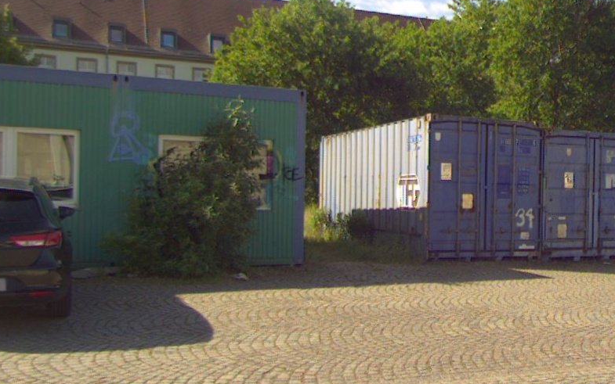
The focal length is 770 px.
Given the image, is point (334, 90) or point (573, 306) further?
point (334, 90)

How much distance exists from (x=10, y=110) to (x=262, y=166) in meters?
3.80

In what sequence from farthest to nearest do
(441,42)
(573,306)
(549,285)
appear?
1. (441,42)
2. (549,285)
3. (573,306)

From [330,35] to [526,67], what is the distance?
11.7 m

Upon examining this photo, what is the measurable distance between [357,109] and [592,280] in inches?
941

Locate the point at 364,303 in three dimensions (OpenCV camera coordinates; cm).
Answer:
(70, 130, 934)

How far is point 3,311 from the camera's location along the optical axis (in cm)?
902

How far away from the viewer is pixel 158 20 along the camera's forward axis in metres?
72.2

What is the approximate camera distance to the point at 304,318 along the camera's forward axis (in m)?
8.54

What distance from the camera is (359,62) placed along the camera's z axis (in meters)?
31.6

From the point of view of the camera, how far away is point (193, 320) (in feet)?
27.9

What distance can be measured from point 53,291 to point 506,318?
4.74 metres

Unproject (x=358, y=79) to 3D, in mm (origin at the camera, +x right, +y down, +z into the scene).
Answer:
(2174, -4504, 32319)

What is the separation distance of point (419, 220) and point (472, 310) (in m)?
5.58

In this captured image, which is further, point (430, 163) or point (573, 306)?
point (430, 163)

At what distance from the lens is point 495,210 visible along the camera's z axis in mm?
14702

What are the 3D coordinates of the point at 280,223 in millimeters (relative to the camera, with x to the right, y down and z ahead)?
(-426, 521, 13827)

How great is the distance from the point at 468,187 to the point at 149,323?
7.85 metres

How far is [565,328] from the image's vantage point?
7.97 metres

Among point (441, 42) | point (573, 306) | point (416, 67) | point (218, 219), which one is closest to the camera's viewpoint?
point (573, 306)

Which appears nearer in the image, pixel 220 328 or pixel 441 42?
pixel 220 328

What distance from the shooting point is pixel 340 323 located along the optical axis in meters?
8.17

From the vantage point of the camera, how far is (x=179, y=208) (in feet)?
39.8
